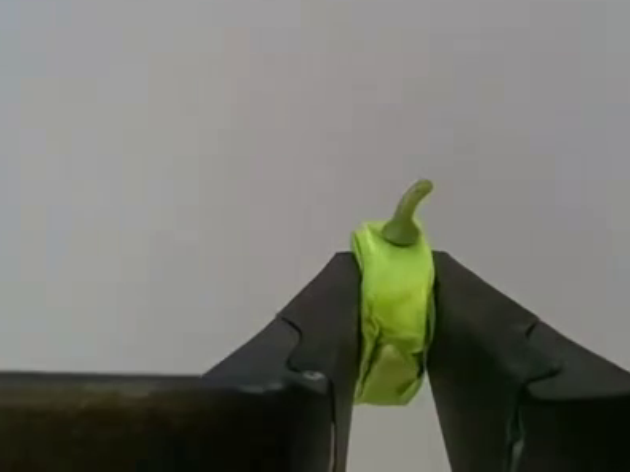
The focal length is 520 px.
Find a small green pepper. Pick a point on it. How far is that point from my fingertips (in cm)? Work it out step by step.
Where the fingertips would meet: at (378, 280), depth: about 11.0 cm
Small green pepper: at (393, 304), depth: about 8.8 cm
Forward = object depth - fingertip depth = 8.8 - 11.0 = -2.2 cm
Right of the fingertips: about 0.1 cm
Down from the fingertips: about 0.0 cm
Straight-line distance = sqrt(forward^2 + right^2 + down^2) = sqrt((-2.2)^2 + 0.1^2 + 0.0^2) = 2.2 cm
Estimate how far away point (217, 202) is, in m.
0.201
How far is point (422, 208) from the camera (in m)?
0.194
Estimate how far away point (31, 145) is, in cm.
20.4
